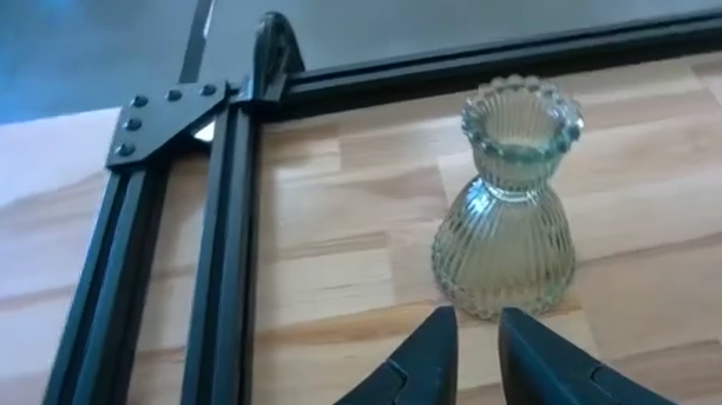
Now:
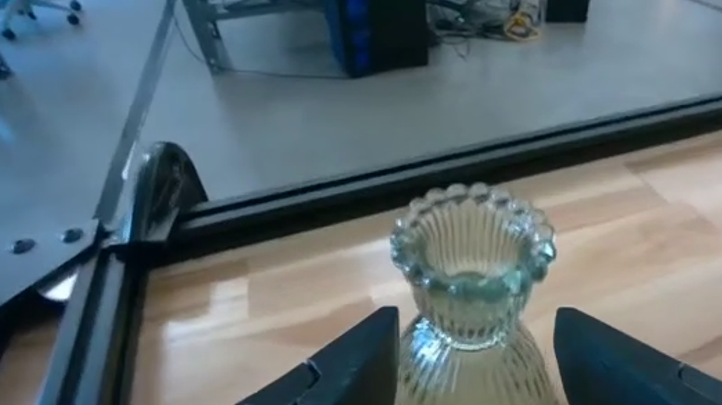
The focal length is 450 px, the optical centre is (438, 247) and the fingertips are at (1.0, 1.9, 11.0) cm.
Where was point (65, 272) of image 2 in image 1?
[206, 120]
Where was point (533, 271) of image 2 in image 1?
[559, 145]
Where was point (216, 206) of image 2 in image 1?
[316, 75]
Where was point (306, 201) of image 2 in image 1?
[390, 76]
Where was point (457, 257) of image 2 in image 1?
[509, 132]
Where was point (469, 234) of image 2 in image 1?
[520, 115]
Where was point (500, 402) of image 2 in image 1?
[524, 244]
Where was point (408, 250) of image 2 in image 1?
[473, 122]
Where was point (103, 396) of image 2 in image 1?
[244, 219]
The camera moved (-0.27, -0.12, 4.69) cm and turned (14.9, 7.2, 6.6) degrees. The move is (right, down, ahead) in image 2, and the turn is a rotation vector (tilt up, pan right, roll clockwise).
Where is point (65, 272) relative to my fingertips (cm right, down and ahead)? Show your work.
Same point in image 1: (206, 120)
Lens distortion: small
Corrected for the turn = (206, 120) rotated by (-14.9, -7.2, -6.6) degrees = (131, 267)
Disparity in x = 131 − 65 = 66 px
Pixels from centre = 131 − 438 = -307 px
Depth = (focal length × move right − pixels from centre × move ahead) ÷ disparity = (450 × (-0.27) − (-307) × 4.69) ÷ 66 = (-121.5 − (-1439.83)) ÷ 66 = 1318.33 ÷ 66 = 20.0 cm
Right of the camera ≈ -16.8 cm
Down from the camera ≈ 1.2 cm
Offset = (right, down, depth) − fingertips = (-16.8, 1.2, 20.0) − (1.0, 1.9, 11.0) = (-17.8, -0.7, 9.0) cm
Is that point where the fingertips would close? no
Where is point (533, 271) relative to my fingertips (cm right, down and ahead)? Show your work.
Same point in image 1: (559, 145)
Lens distortion: small
Corrected for the turn = (559, 145) rotated by (-14.9, -7.2, -6.6) degrees = (492, 255)
Disparity in x = 492 − 533 = -41 px
Pixels from centre = 492 − 438 = 54 px
Depth = (focal length × move right − pixels from centre × move ahead) ÷ disparity = (450 × (-0.27) − 54 × 4.69) ÷ (-41) = (-121.5 − 253.26) ÷ (-41) = -374.76 ÷ (-41) = 9.1 cm
Right of the camera = (x − centre x) × depth ÷ focal length = (533 − 438) × 9.1 ÷ 450 = 1.9 cm
Down from the camera = (y − centre y) × depth ÷ focal length = (271 − 247) × 9.1 ÷ 450 = 0.5 cm
Offset = (right, down, depth) − fingertips = (1.9, 0.5, 9.1) − (1.0, 1.9, 11.0) = (0.9, -1.4, -1.9) cm
Is that point where the fingertips would close? no
